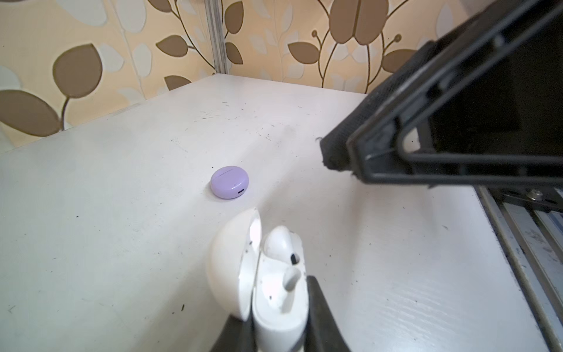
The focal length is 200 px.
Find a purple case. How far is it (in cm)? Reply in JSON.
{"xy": [229, 179], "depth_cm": 25.2}
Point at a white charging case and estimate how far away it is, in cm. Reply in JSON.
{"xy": [255, 280], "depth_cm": 7.2}
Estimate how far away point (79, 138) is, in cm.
36.6
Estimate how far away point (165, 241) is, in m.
0.206
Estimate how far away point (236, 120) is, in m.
0.425
